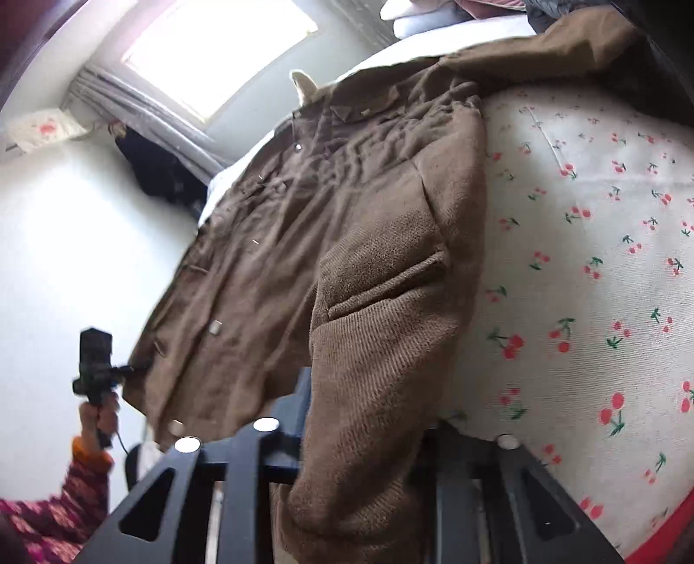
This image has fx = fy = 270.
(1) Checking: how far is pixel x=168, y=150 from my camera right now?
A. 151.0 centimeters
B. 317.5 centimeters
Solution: A.
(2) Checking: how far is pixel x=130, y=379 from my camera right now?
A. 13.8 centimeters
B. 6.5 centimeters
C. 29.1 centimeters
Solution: C.
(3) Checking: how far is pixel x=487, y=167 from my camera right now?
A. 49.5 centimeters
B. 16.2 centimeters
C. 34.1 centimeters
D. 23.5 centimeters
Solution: B.
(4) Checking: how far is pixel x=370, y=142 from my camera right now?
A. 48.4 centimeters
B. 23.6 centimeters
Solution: B.
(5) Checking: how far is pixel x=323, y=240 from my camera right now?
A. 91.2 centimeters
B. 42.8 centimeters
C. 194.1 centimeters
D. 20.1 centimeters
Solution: D.
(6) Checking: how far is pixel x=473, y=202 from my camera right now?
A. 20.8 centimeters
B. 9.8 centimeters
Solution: B.
